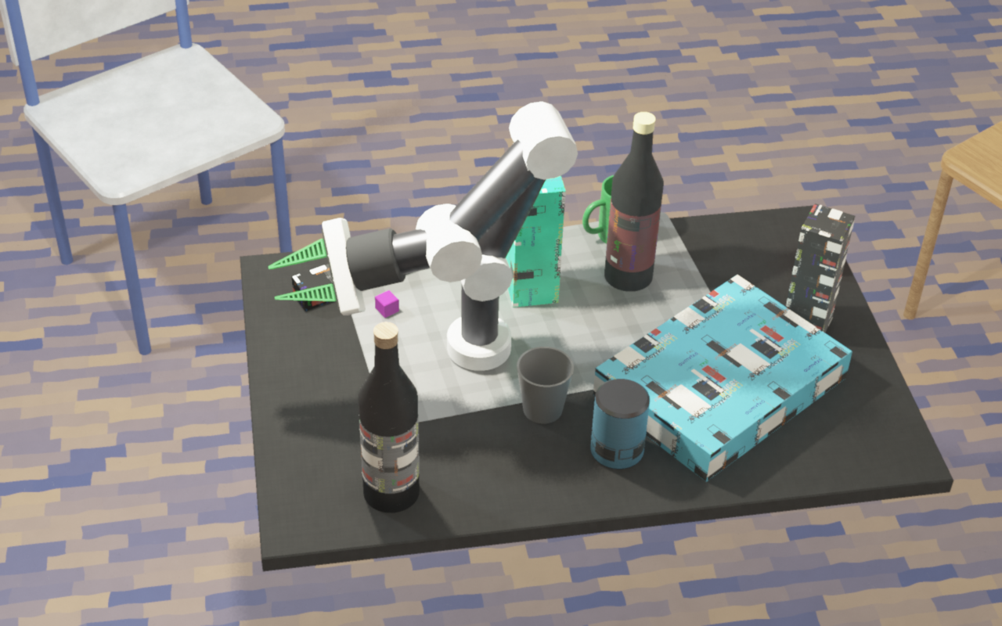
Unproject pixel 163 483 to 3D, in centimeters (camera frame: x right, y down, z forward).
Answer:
(-69.8, 35.4, 331.7)

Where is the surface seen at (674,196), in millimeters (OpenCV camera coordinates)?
(438, -296, 4051)

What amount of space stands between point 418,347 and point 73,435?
4.324ft

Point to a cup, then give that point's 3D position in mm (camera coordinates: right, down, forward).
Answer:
(544, 383), at (62, 100, 2290)

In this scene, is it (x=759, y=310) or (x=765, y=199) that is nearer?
(x=759, y=310)

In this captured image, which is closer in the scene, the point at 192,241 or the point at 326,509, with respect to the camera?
the point at 326,509

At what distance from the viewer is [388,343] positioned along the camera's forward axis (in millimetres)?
1959

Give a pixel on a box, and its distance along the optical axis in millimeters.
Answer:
[727, 374], 2269 millimeters

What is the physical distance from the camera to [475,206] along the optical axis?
6.926ft

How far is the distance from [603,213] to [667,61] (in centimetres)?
206.2

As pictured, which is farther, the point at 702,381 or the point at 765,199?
the point at 765,199

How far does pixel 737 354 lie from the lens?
2.299m

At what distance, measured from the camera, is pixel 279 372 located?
2331mm

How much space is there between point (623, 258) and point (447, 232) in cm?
42.1

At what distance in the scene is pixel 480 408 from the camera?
2285mm

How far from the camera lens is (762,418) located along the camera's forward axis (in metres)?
2.211

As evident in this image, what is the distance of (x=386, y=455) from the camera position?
6.770 feet

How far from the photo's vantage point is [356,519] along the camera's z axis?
2132 millimetres

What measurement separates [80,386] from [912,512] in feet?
5.907
